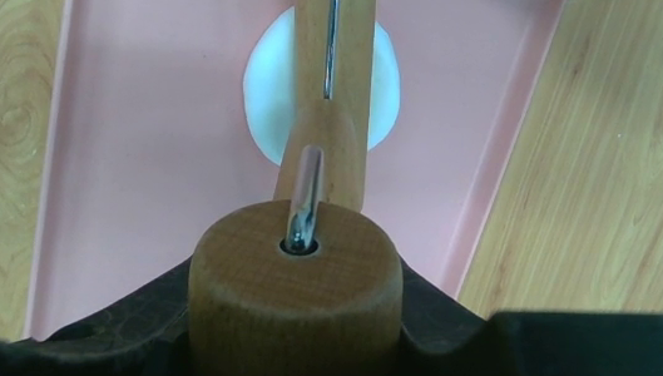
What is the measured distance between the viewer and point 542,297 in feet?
1.22

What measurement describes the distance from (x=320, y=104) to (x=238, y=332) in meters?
0.13

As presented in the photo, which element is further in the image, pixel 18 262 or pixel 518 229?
pixel 518 229

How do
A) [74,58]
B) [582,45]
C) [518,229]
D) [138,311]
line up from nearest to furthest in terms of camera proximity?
[138,311] → [74,58] → [582,45] → [518,229]

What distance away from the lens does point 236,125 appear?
23.1 centimetres

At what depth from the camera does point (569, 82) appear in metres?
0.31

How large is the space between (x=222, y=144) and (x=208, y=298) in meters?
0.15

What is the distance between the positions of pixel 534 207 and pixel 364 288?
0.28 meters

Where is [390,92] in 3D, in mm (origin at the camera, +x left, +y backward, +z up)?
(-28, -252, 45)

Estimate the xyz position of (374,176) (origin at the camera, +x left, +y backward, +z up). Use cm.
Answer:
(-2.1, -27.2, 0.6)

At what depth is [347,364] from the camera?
87 millimetres

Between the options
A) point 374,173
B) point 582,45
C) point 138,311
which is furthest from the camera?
point 582,45

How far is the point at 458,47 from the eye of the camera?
0.26 meters

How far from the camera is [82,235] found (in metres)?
0.22

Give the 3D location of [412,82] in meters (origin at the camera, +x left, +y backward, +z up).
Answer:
(-0.040, -0.260, 0.052)

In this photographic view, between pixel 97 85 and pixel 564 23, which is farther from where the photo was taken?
pixel 564 23

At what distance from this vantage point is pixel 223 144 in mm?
232

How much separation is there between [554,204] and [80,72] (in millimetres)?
282

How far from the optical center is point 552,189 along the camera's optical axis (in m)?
0.34

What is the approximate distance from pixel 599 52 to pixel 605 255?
0.15 m

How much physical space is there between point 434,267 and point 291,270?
23.6cm

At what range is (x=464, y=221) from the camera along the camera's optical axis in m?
0.31

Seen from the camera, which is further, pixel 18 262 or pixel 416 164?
pixel 416 164
